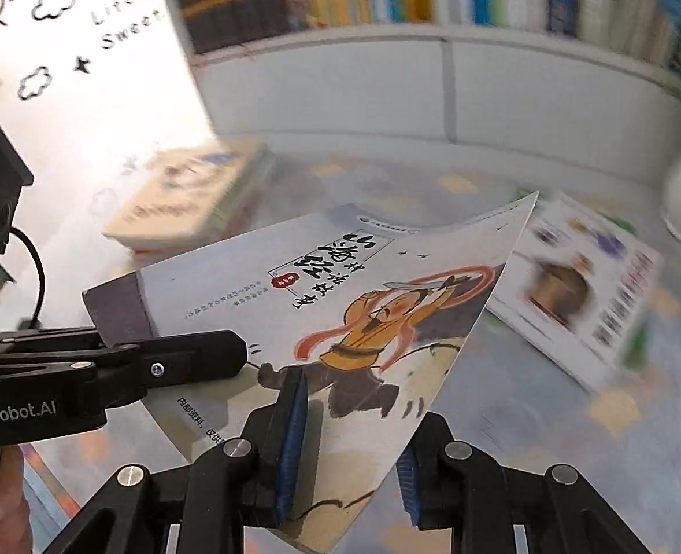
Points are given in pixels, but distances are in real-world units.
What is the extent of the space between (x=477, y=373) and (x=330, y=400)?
0.570ft

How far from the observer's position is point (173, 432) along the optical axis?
117 millimetres

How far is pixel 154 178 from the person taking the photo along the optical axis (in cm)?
45.6

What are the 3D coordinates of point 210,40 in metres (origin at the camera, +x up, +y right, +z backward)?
(0.438, -0.240, -0.521)

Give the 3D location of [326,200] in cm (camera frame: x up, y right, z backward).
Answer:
(9.4, -1.7, -43.2)

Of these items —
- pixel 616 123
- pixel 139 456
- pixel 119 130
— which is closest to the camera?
pixel 139 456

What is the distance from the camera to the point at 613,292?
26.7 centimetres

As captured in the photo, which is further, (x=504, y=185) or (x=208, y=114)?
(x=208, y=114)

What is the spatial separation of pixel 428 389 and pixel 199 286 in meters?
0.127

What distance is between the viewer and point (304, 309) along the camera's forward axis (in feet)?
0.557

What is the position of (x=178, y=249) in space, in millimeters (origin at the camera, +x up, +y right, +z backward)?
(35, -197, -403)

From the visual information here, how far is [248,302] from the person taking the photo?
0.567 feet

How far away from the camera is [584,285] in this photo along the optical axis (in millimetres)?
280

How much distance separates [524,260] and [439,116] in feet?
0.926

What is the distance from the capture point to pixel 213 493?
6.0 centimetres

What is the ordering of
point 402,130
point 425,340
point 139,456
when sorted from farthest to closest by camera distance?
point 402,130, point 139,456, point 425,340

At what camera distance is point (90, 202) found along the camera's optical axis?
63.0 cm

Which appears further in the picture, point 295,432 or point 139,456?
point 139,456

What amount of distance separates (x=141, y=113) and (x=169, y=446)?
1.834 m

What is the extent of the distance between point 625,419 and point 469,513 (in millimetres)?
246

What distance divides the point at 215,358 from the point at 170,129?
2.008 meters

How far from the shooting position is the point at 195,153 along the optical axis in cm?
48.8

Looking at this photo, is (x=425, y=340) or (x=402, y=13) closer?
(x=425, y=340)
